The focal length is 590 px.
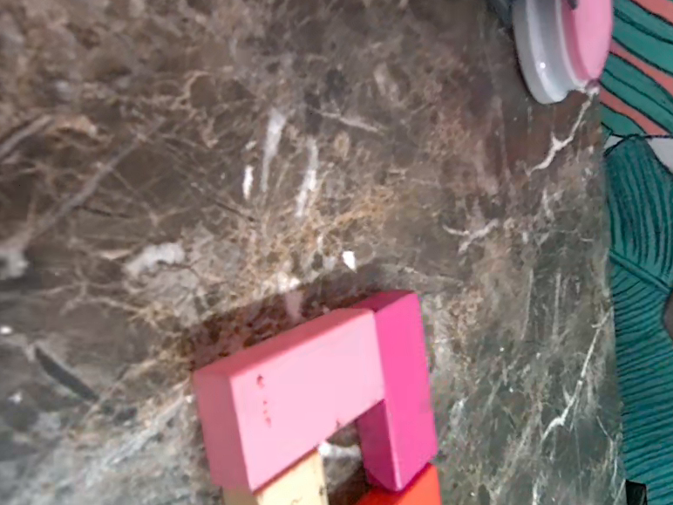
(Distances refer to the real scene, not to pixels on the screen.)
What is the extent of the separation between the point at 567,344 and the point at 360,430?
0.249 m

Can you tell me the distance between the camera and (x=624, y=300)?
57.7 cm

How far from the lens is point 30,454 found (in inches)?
4.75

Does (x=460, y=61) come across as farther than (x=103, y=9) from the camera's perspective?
Yes

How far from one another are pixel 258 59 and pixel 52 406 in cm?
10.0

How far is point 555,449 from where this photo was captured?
37.3 cm

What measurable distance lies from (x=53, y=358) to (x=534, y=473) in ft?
0.978

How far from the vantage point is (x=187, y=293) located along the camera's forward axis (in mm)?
151

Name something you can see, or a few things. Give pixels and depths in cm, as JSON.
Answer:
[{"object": "pink-and-white disc", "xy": [565, 36], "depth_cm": 31.4}, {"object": "pink block", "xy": [288, 397], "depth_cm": 15.5}]

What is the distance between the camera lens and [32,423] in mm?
121

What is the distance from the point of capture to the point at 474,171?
0.282m

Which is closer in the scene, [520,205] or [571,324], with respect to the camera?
[520,205]

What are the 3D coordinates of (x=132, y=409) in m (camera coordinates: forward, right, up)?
(0.138, -0.045, -0.034)

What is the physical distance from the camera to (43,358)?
0.124m

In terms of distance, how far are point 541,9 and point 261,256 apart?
0.227m

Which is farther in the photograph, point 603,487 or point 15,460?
point 603,487

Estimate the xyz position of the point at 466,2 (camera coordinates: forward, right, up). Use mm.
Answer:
(280, 63, 109)

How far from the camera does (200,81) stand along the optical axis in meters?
0.158
